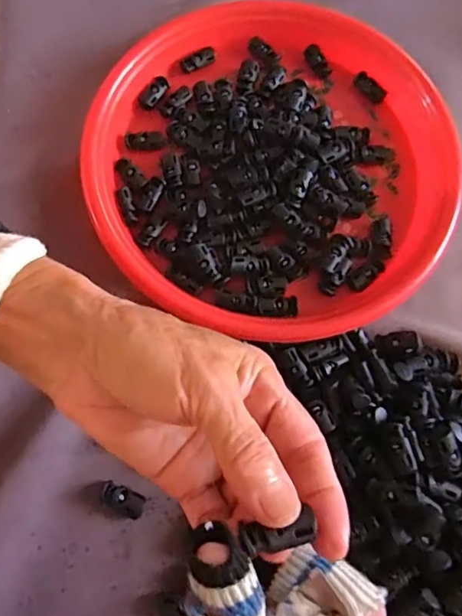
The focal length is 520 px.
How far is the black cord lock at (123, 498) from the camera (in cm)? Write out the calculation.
Opposite edges: (101, 490), (143, 512)
True size ≈ 2.8 cm
Apparent size = √((143 − 101)² + (512 − 490)²) = 47 px
Distance = focal length × true size / apparent size = 520 × 2.8 / 47 = 31.0 cm
